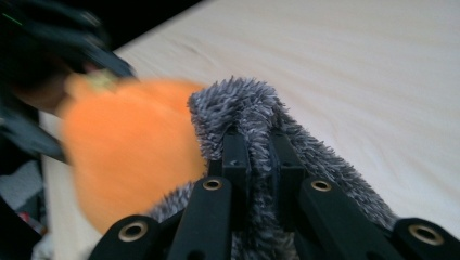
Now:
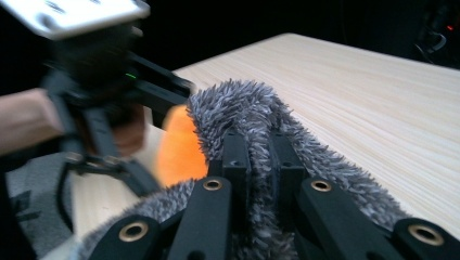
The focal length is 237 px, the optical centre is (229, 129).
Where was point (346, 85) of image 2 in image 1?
[323, 12]
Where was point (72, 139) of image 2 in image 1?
moved
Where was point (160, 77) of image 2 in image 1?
moved
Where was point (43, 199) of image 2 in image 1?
hidden
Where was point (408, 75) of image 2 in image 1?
out of view
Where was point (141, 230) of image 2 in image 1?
on the gripper
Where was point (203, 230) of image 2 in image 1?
on the gripper
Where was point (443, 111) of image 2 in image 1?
[432, 16]
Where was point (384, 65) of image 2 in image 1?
out of view
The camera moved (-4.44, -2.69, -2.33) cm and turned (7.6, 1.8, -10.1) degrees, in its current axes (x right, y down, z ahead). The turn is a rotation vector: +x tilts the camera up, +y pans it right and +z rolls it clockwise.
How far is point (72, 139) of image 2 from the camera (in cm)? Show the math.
Same point in image 1: it moved, so can't triangulate
Estimated depth ≈ 15.4 cm
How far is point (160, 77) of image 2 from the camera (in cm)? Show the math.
Same point in image 1: it moved, so can't triangulate
Estimated depth ≈ 19.4 cm
